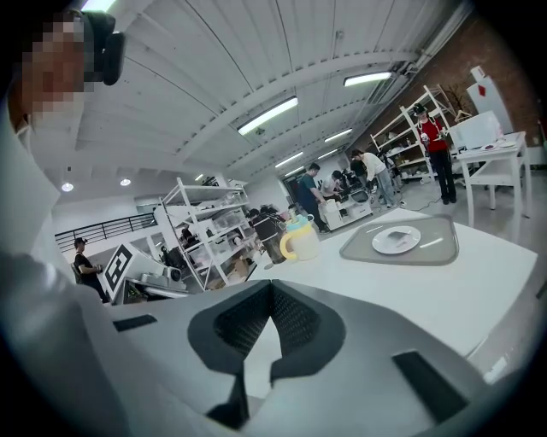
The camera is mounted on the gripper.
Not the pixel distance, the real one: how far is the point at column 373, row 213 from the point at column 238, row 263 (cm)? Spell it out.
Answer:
Two hundred ninety-seven centimetres.
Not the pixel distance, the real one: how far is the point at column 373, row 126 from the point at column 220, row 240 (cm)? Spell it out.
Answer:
Six hundred thirty-seven centimetres.
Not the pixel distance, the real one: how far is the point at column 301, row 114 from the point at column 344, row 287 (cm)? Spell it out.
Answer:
Three hundred ninety-seven centimetres.
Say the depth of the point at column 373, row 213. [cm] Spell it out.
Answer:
Two hundred forty-two centimetres.
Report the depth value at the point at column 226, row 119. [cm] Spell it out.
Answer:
Two hundred eight centimetres.
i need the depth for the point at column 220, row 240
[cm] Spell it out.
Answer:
Two hundred twenty-three centimetres.
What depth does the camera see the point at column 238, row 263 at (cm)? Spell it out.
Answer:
Two hundred seventeen centimetres.
